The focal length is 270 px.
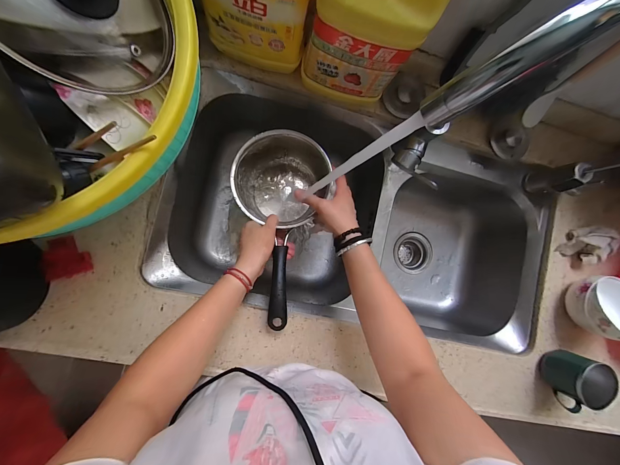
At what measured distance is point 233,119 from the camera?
61.5cm

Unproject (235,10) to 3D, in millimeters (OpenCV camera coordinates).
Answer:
(-98, -290, 356)

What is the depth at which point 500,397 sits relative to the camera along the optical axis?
0.526m

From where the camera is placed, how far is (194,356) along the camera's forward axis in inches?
13.02

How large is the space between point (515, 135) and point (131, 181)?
65.0cm

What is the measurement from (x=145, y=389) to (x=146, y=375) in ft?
0.048

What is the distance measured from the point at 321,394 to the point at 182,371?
170 millimetres

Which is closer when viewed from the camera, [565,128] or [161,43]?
[161,43]

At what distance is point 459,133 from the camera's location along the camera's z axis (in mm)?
545

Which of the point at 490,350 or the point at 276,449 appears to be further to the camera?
the point at 490,350

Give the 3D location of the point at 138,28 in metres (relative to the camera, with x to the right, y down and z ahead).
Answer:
(-0.179, -0.213, 0.285)

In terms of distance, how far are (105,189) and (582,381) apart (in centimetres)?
75.1

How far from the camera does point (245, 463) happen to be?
0.623ft

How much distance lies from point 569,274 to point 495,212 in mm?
184

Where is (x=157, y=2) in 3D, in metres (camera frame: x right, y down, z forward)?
(-0.167, -0.252, 0.298)

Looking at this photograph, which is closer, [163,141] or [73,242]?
[163,141]

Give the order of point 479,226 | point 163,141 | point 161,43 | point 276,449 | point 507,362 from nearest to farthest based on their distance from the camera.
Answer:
point 276,449, point 163,141, point 161,43, point 507,362, point 479,226

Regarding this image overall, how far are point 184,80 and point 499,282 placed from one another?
2.322 feet

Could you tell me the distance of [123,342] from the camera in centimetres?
42.2

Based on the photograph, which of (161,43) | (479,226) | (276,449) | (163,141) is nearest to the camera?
(276,449)

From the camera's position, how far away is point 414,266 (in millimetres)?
750

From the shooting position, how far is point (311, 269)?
68.7 cm

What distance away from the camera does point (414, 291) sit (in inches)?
28.37
